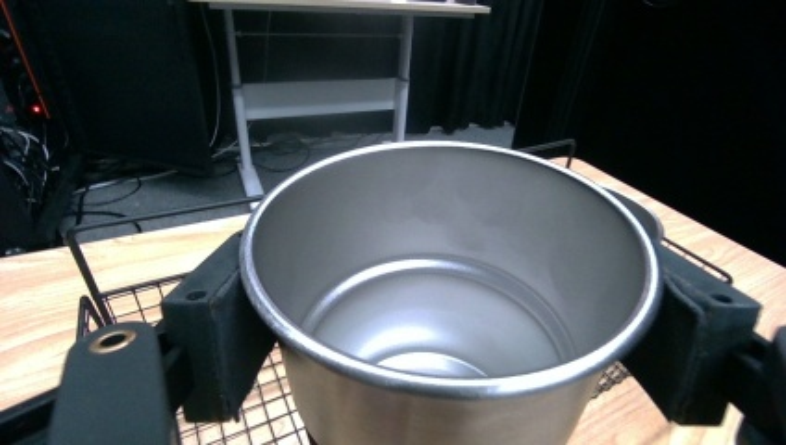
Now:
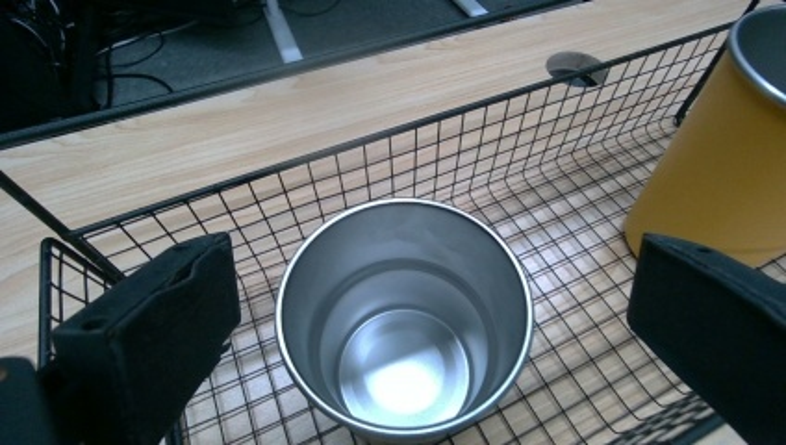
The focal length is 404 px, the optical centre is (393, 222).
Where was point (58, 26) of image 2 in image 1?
[43, 169]
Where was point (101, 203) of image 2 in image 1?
hidden
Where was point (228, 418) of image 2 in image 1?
out of view
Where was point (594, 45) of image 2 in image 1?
hidden
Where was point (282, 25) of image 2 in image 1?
[253, 177]
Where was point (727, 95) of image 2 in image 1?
hidden
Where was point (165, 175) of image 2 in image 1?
[152, 277]
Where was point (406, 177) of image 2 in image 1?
hidden
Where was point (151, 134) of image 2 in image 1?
[143, 247]
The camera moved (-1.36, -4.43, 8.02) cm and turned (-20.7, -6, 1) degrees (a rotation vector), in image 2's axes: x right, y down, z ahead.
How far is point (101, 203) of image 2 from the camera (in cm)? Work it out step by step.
Same point in image 1: hidden, so can't triangulate
Depth by eye ~ 25.5 cm
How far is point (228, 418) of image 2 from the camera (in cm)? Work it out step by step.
Same point in image 1: out of view, so can't triangulate
Depth by eye ~ 18.1 cm
